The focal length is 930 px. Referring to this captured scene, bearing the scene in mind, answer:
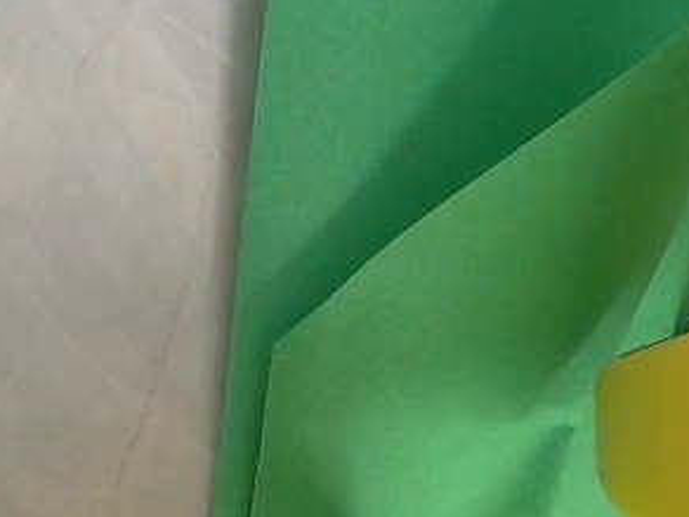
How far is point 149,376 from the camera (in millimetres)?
81

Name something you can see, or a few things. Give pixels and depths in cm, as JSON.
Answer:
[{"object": "paper", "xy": [510, 447], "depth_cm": 10.6}]

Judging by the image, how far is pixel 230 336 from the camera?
0.086 metres

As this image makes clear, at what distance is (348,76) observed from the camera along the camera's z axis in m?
0.090

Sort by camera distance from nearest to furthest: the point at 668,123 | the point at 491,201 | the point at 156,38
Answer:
the point at 156,38 → the point at 491,201 → the point at 668,123

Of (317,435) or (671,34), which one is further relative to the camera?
(671,34)

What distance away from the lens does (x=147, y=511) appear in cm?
8.2

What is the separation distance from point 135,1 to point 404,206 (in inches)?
1.33

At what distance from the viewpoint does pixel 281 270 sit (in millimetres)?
87

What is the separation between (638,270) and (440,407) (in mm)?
37

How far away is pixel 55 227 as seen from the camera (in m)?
0.074

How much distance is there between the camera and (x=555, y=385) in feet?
0.357

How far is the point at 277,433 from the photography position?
8.7 cm

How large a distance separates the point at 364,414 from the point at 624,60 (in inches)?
2.27

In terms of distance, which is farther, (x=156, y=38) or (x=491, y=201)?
(x=491, y=201)

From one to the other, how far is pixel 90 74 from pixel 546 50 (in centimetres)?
5.4

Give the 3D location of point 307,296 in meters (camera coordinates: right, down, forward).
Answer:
(-0.003, 0.004, 0.089)

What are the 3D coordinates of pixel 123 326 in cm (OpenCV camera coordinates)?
(-1.9, 0.6, 7.9)
